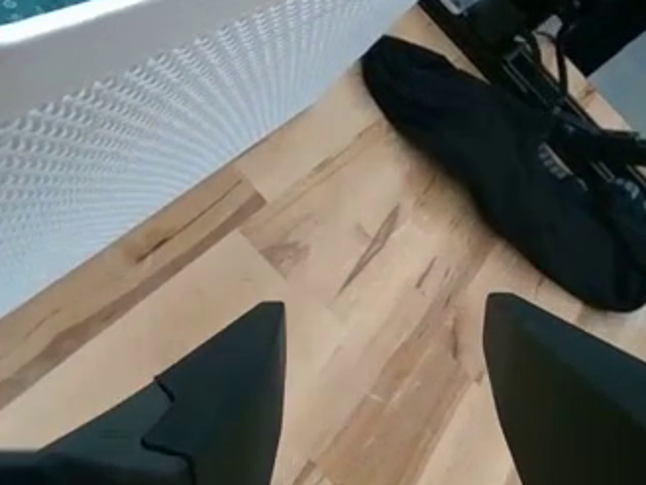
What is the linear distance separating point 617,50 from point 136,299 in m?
0.913

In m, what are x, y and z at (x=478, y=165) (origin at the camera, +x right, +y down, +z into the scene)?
(0.120, -0.059, 0.490)

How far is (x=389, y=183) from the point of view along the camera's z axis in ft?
1.539

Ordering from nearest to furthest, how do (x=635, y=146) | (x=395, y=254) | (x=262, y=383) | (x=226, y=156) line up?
(x=262, y=383)
(x=226, y=156)
(x=395, y=254)
(x=635, y=146)

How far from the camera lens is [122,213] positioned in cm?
27.3

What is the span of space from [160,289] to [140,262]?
1.8cm

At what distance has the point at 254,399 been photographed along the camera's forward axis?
0.087 meters

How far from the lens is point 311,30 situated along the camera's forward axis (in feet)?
0.722

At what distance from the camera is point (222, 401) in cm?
7.3

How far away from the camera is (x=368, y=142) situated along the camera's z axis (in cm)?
47.7

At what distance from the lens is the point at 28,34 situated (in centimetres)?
8.9

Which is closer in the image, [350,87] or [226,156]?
[226,156]

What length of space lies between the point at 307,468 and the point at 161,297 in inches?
4.56

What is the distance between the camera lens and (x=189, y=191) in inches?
14.52

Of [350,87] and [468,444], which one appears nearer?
[468,444]

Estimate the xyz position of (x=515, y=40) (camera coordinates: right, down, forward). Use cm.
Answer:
(18.4, -19.3, 60.1)

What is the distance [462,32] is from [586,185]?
18.6 centimetres

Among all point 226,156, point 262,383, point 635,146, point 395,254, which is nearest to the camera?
point 262,383

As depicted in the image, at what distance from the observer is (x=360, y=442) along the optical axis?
13.97 inches

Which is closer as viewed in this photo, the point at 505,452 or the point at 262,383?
the point at 262,383

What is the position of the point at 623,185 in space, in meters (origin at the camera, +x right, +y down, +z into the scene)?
(0.279, -0.053, 0.586)

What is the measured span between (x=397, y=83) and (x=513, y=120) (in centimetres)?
11.5

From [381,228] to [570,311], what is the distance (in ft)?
0.611
